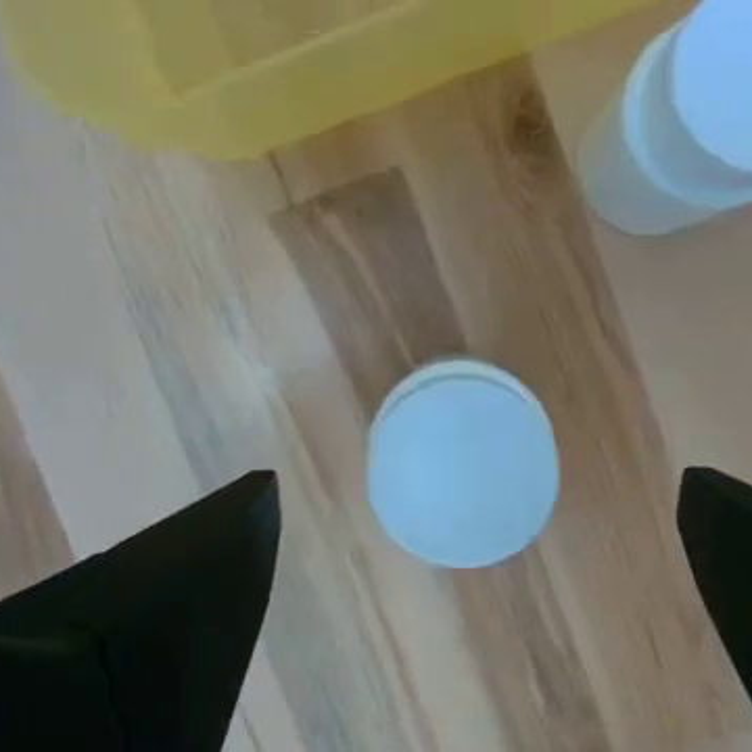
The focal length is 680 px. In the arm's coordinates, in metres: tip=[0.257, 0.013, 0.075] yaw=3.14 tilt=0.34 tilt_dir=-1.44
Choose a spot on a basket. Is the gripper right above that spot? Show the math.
Basket: at (276, 65)
Spot straight below the gripper: (484, 486)
Gap right in the image ≈ -0.037 m
Gap up in the image ≈ 0.076 m
Image right, in the arm's axes = (cos(yaw), sin(yaw)) = (cos(3.14), sin(3.14)) = (-1.000, 0.002)
Image up, in the arm's axes = (-sin(yaw), cos(yaw)) = (-0.002, -1.000)
Move = gap right * image right + gap up * image up = -0.037 * (-1.000, 0.002) + 0.076 * (-0.002, -1.000) = (0.037, -0.076) m
New position = tip + move = (0.257, 0.013) + (0.037, -0.076) = (0.294, -0.063) m
Distance to move = sqrt(0.037^2 + (-0.076)^2) = 0.085 m
Lined up (within 0.02 m)? 0.085 >= 0.02, so no
